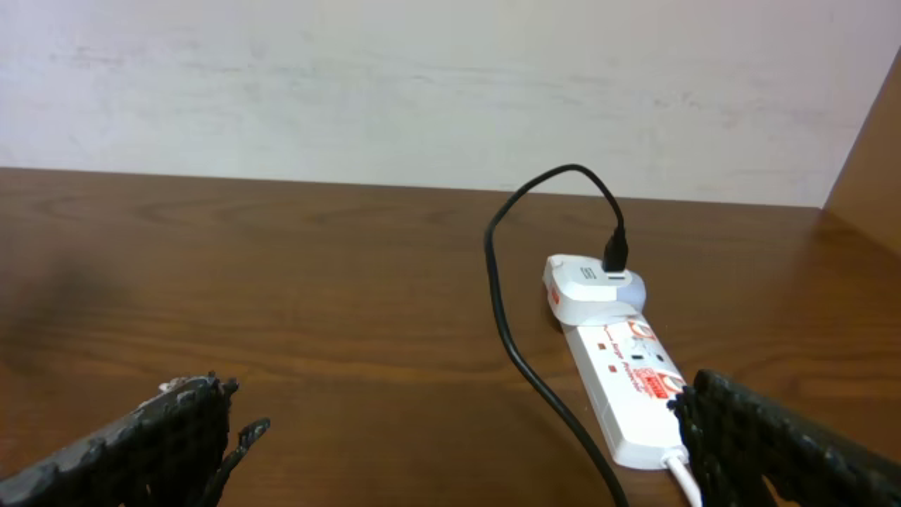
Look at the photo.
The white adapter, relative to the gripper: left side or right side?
Right

